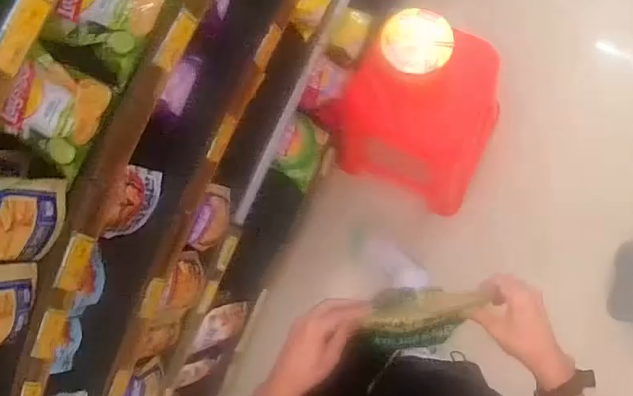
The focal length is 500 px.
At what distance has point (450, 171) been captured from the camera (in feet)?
3.826

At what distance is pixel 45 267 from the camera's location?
23.78 inches

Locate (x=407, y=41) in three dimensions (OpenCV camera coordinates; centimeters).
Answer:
(18.0, -30.9, 93.3)

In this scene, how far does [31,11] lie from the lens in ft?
1.298

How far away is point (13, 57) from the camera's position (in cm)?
39.6

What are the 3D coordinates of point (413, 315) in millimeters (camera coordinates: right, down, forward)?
(110, 142, 569)

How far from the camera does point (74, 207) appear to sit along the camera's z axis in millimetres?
619

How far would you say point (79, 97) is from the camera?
21.95 inches

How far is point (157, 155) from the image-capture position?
0.882m

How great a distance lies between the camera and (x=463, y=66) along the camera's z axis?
0.973 m

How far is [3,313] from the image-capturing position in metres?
0.522

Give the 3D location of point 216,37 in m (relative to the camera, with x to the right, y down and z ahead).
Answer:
(-0.195, -0.298, 0.893)
